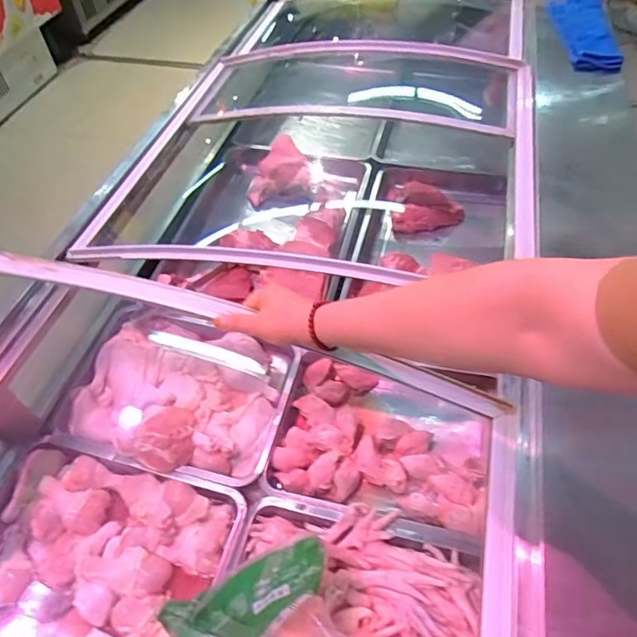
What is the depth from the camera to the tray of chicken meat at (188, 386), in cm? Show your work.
Edges: (93, 368), (277, 428)
Physical span across the line of sight ≈ 35.0 cm
Span in the image = √((277 - 93)² + (428 - 368)²) = 194 px
Focal length ≈ 500 px
Distance from the camera = focal length · physical span / span in the image = 500 · 35.0 / 194 = 90.2 cm
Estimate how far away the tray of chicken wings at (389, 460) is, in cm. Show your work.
Edges: (281, 419), (488, 470)
Physical span across the line of sight ≈ 36.3 cm
Span in the image = √((488 - 281)² + (470 - 419)²) = 213 px
Distance from the camera = focal length · physical span / span in the image = 500 · 36.3 / 213 = 85.2 cm
